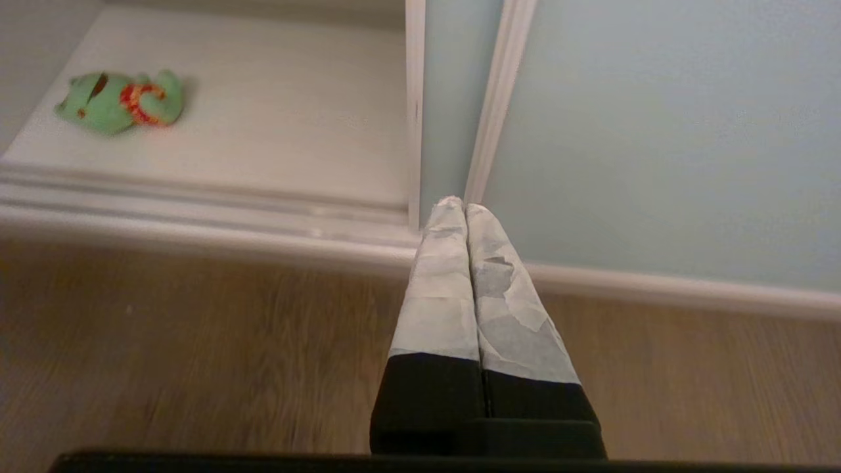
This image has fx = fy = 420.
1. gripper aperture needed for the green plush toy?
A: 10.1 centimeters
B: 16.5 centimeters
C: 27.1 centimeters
A
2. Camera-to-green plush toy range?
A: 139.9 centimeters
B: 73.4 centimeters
B
